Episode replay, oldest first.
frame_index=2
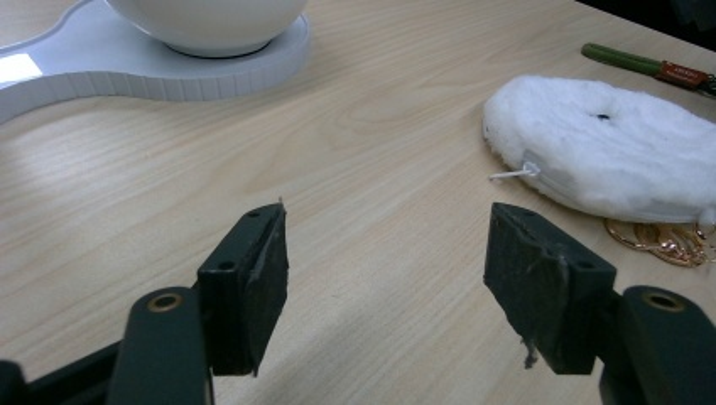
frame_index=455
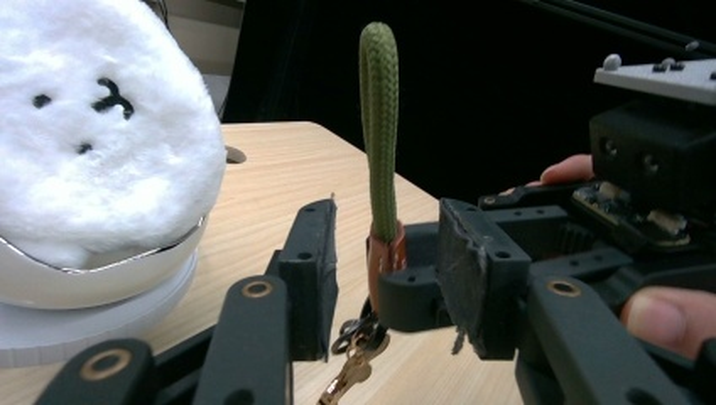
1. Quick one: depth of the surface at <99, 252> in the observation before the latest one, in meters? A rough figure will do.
Approximately 0.15 metres.
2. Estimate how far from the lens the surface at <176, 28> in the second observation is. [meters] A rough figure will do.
Approximately 1.56 metres.
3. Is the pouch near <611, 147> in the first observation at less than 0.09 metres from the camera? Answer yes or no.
No
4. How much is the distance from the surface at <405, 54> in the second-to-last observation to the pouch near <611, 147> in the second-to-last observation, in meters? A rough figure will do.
The distance is about 0.18 metres.
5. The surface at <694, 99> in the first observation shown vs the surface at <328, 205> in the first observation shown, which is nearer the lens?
The surface at <328, 205> in the first observation shown is nearer.
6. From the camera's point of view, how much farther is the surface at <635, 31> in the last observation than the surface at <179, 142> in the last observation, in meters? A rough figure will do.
I'd say 0.60 metres.
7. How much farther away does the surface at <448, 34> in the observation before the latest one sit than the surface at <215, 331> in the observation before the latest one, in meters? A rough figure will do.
Around 0.28 metres deeper.
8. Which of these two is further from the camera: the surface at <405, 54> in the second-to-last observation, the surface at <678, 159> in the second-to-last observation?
The surface at <405, 54> in the second-to-last observation.
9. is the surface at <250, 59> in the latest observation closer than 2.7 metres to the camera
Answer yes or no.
Yes
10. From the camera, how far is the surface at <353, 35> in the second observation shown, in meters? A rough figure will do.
About 1.24 metres.
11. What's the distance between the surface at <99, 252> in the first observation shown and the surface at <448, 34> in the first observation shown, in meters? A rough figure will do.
That's roughly 0.33 metres.
